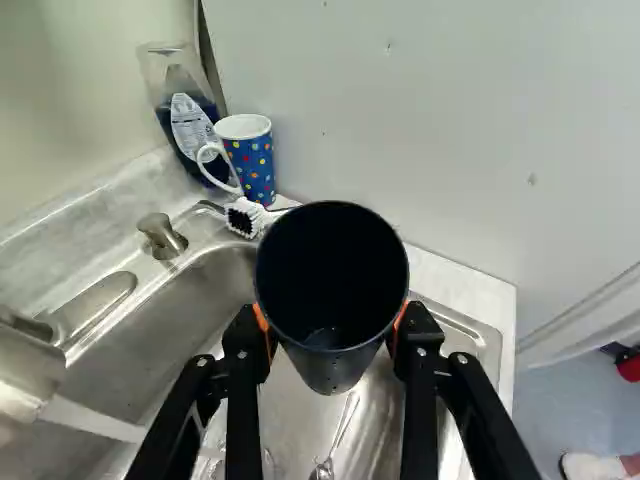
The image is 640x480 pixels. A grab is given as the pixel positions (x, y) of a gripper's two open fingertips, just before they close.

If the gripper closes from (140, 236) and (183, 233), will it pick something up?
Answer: Yes

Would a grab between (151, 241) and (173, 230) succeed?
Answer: No

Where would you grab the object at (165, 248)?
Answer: [[140, 245], [182, 226]]

